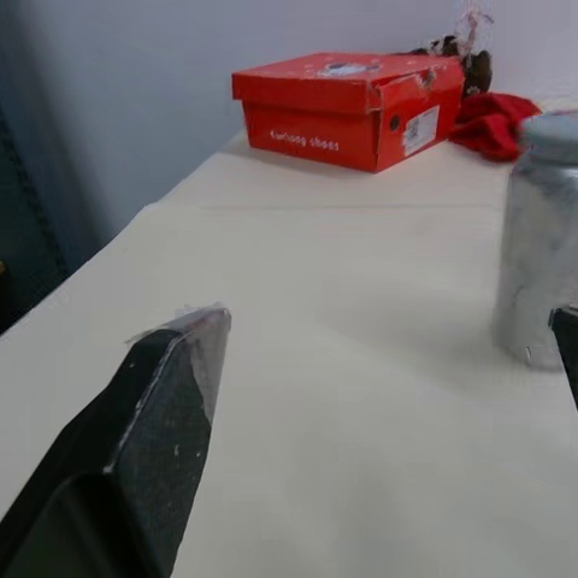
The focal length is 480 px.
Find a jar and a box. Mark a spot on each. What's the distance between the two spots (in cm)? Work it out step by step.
Jar: pixel (577, 192), depth ≈ 19.4 cm
Box: pixel (358, 111), depth ≈ 45.9 cm
Offset across the image ≈ 15.5 cm
Depth offset = 45.9 − 19.4 = 26.5 cm
Total distance = √(offset across the image² + depth offset²) = √(15.5² + 26.5²) = 30.7 cm
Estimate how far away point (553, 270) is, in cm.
21.5
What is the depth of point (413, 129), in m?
0.508
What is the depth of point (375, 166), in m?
0.486
